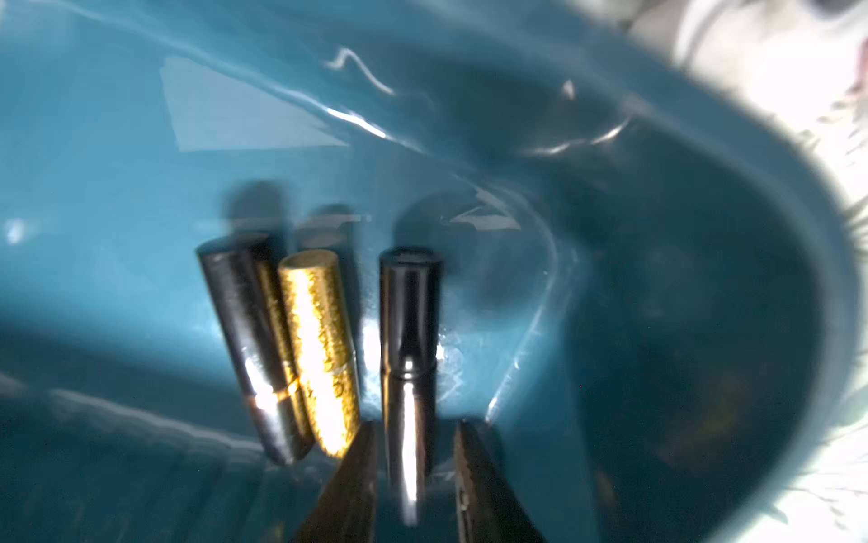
Prompt: Quick sanity check: is the smooth teal storage box at 234,118 closer than 8 cm to the end effector tips? True or false?
Response: False.

